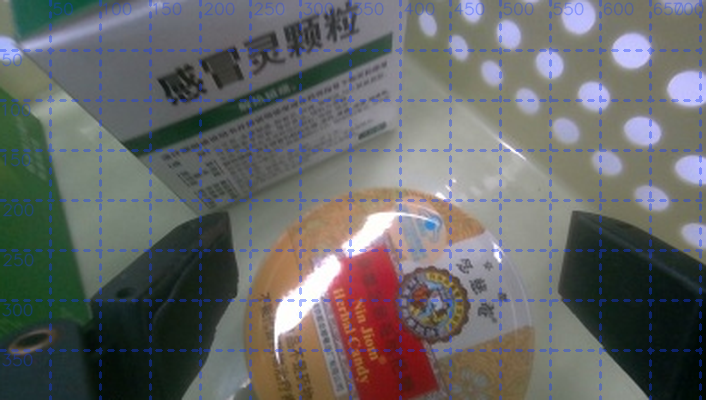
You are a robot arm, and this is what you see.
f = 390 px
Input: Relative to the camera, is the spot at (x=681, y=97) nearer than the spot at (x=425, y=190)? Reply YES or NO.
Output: YES
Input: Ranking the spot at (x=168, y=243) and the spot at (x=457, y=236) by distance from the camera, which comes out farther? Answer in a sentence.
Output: Out of the spot at (x=168, y=243) and the spot at (x=457, y=236), the one further from the camera is the spot at (x=457, y=236).
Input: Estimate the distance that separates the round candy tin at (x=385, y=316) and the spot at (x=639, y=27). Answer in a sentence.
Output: Measured in 3D, the distance from the round candy tin at (x=385, y=316) to the spot at (x=639, y=27) is 8.8 centimeters.
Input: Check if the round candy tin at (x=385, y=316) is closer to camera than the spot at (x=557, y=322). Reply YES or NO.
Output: YES
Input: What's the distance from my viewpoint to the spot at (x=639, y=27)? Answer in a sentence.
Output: The range from the camera to the spot at (x=639, y=27) is 8.6 centimeters.
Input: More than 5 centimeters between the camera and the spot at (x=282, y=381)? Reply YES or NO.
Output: YES
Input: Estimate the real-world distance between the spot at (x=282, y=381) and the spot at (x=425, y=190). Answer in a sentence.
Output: The spot at (x=282, y=381) and the spot at (x=425, y=190) sit about 7.6 centimeters from each other.
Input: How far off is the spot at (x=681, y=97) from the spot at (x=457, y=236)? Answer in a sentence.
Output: The distance of the spot at (x=457, y=236) from the spot at (x=681, y=97) is about 6.0 centimeters.
